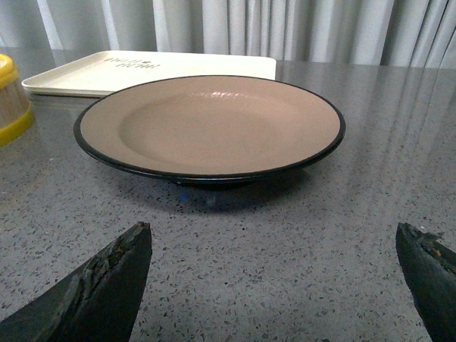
Are the gripper fingertips closer than 48 cm to the wide shallow round plate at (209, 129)? (Y/N)
Y.
